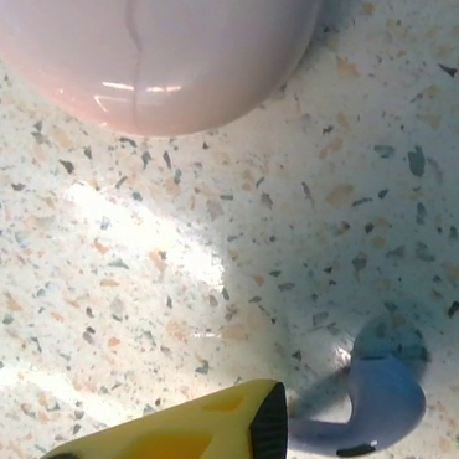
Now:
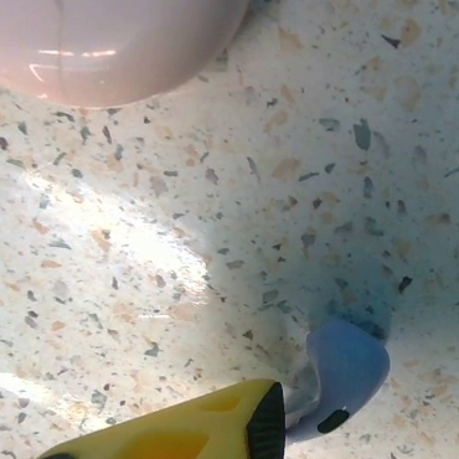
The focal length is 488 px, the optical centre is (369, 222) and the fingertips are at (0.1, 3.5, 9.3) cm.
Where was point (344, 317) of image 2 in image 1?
[393, 341]
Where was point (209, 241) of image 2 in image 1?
[261, 263]
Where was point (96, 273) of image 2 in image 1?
[152, 292]
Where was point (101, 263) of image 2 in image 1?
[156, 283]
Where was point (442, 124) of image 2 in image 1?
out of view
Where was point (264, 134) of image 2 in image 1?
[319, 160]
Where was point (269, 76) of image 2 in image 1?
[326, 104]
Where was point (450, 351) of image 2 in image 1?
out of view
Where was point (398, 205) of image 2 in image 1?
[450, 231]
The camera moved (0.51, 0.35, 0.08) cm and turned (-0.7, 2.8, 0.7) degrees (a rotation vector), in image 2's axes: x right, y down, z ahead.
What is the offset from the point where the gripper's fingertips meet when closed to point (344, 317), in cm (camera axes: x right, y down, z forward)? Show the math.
Same point in image 1: (393, 341)
Lens distortion: small
With the camera's turn undone = (393, 341) rotated by (0.7, -2.8, -0.7) degrees = (371, 334)
Shift in x = 371 - 344 = 27 px
Pixels from centre = 371 - 369 = 2 px
Depth = (focal length × move right - pixels from centre × move ahead) / shift = (488 × 0.51 - 2 × 0.08) / 27 = (248.88 - 0.16) / 27 = 248.72 / 27 = 9.2 cm
Right of the camera = (x - centre x) × depth / focal length = (344 - 369) × 9.2 / 488 = -0.5 cm
Down from the camera = (y - centre y) × depth / focal length = (317 - 222) × 9.2 / 488 = 1.8 cm
From the fingertips = (right, down, depth) - fingertips = (-0.5, 1.8, 9.2) - (0.1, 3.5, 9.3) = (-0.6, -1.7, -0.1) cm
Between the fingers? maybe
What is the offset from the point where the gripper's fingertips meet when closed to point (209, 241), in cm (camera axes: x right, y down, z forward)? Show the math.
Same point in image 1: (261, 263)
Lens distortion: small
With the camera's turn undone = (261, 263) rotated by (0.7, -2.8, -0.7) degrees = (236, 259)
Shift in x = 236 - 209 = 27 px
Pixels from centre = 236 - 369 = -133 px
Depth = (focal length × move right - pixels from centre × move ahead) / shift = (488 × 0.51 - (-133) × 0.08) / 27 = (248.88 - (-10.64)) / 27 = 259.52 / 27 = 9.6 cm
Right of the camera = (x - centre x) × depth / focal length = (209 - 369) × 9.6 / 488 = -3.1 cm
Down from the camera = (y - centre y) × depth / focal length = (241 - 222) × 9.6 / 488 = 0.4 cm
From the fingertips = (right, down, depth) - fingertips = (-3.1, 0.4, 9.6) - (0.1, 3.5, 9.3) = (-3.2, -3.1, 0.3) cm
Between the fingers? no
